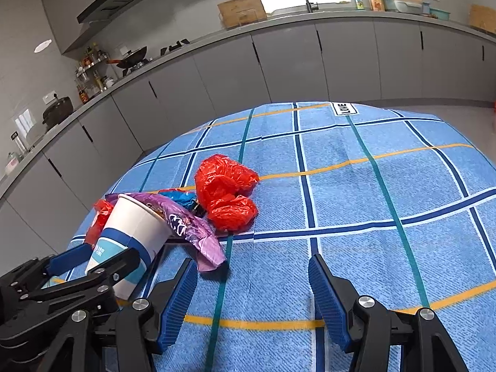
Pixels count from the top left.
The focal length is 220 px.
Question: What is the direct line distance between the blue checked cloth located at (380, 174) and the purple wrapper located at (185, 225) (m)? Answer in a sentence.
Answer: The 3D distance between the blue checked cloth located at (380, 174) and the purple wrapper located at (185, 225) comes to 0.192 metres.

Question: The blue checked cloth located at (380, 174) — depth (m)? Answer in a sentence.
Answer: Measured from the camera, the blue checked cloth located at (380, 174) is 0.198 metres away.

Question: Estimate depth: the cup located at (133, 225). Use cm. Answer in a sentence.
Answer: The cup located at (133, 225) has a depth from the camera of 17.8 centimetres.

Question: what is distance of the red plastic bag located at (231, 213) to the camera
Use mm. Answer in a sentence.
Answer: The distance between the lens and the red plastic bag located at (231, 213) is 201 millimetres.

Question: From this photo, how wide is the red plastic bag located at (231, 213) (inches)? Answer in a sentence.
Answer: The span of the red plastic bag located at (231, 213) from edge to edge is 1.7 inches.

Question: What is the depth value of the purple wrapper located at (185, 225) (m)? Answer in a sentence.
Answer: The z-distance from the camera to the purple wrapper located at (185, 225) is 0.178 metres.

